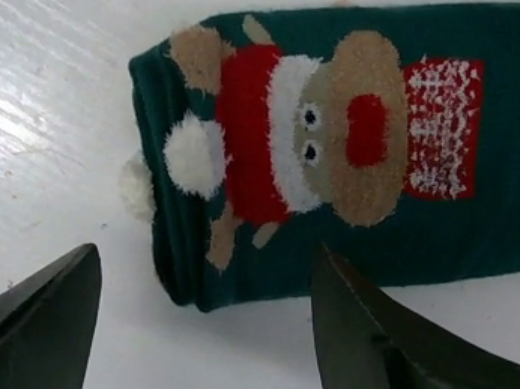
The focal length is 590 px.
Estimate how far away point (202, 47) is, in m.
0.15
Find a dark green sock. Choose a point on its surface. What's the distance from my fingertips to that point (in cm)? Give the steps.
Where the fingertips would meet: pixel (203, 262), depth ≈ 14.9 cm
Dark green sock: pixel (444, 143), depth ≈ 17.1 cm
Forward = object depth − fingertip depth = 17.1 − 14.9 = 2.2 cm
Right of the fingertips ≈ 6.9 cm
Down from the fingertips ≈ -3.2 cm
Straight-line distance = √(forward² + right² + down²) = √(2.2² + 6.9² + (-3.2)²) = 7.9 cm
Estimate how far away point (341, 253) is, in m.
0.18
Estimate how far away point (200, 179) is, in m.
0.16
